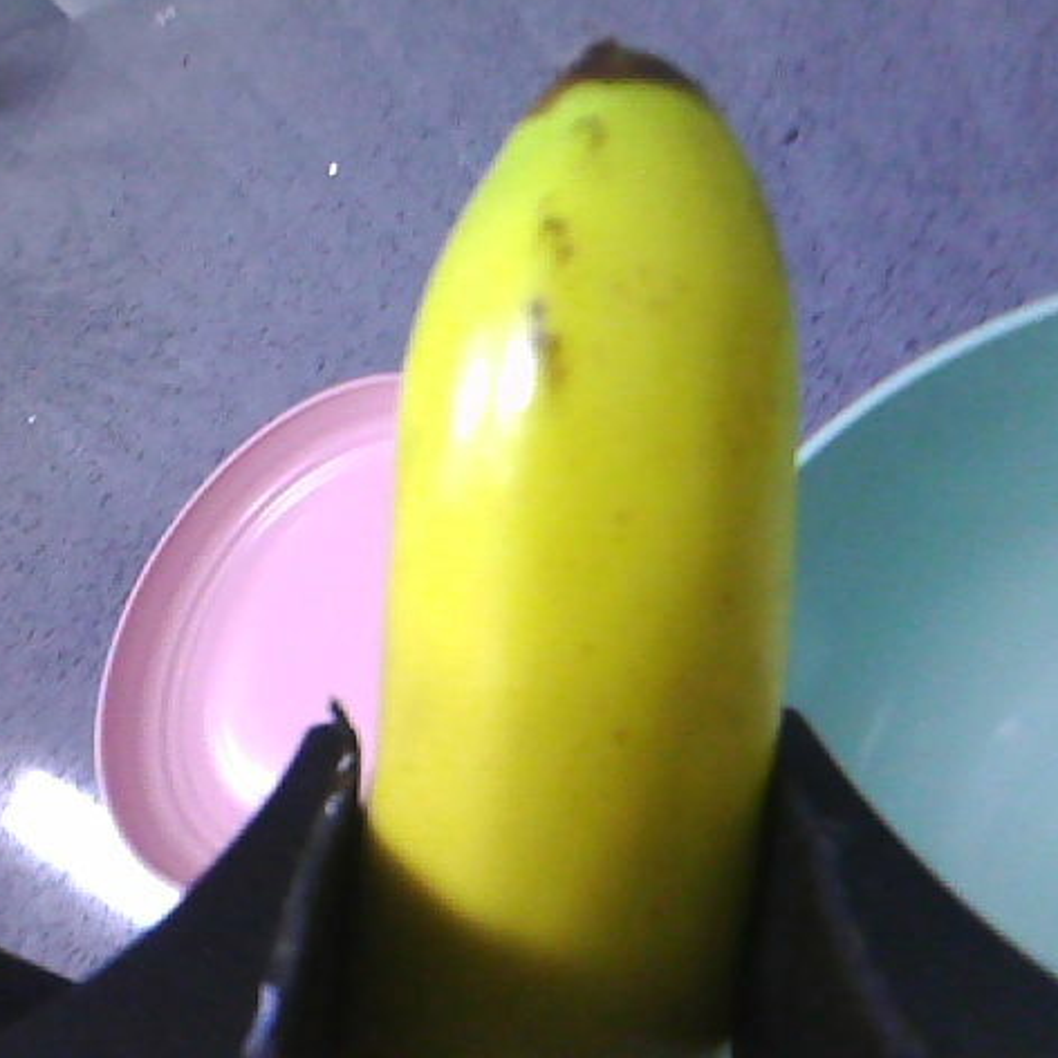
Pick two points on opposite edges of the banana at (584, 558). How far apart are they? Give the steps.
Actual size: about 3.2 cm
Edges: (395, 543), (791, 576)
Size in the image = sqrt((791 - 395)^2 + (576 - 543)^2) = 397 px
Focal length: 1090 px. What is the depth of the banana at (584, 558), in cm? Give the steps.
Depth = focal length * actual size / size in the image = 1090 * 3.2 / 397 = 8.8 cm
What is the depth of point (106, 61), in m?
0.899
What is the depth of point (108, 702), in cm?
42.8
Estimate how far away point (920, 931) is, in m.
0.075
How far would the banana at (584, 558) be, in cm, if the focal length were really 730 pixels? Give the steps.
Depth = focal length * actual size / size in the image = 730 * 3.2 / 397 = 5.9 cm
